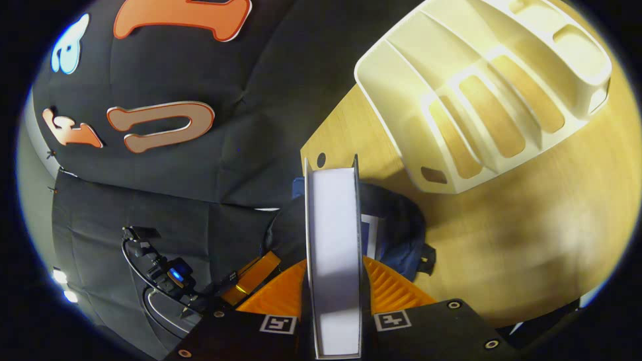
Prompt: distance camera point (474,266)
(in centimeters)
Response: It's roughly 25.5 cm from the lens.

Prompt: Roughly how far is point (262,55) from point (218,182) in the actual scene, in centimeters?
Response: Just about 61.1 cm.

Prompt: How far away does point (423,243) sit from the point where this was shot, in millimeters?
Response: About 342 mm from the camera.

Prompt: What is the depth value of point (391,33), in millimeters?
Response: I'd estimate 223 mm.

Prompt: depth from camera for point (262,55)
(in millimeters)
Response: 385 mm or so.

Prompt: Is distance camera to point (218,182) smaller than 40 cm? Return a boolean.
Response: False

